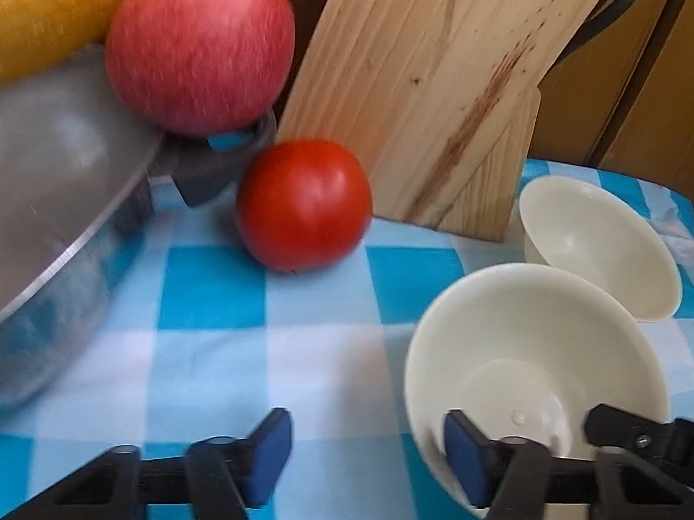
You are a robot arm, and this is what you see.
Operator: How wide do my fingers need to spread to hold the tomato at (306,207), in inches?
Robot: 2.6 in
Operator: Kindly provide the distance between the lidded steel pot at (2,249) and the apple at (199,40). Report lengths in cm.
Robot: 15.1 cm
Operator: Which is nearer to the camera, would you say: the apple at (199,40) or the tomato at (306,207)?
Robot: The apple
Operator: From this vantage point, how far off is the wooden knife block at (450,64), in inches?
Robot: 7.2 in
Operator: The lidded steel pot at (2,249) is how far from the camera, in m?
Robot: 0.169 m
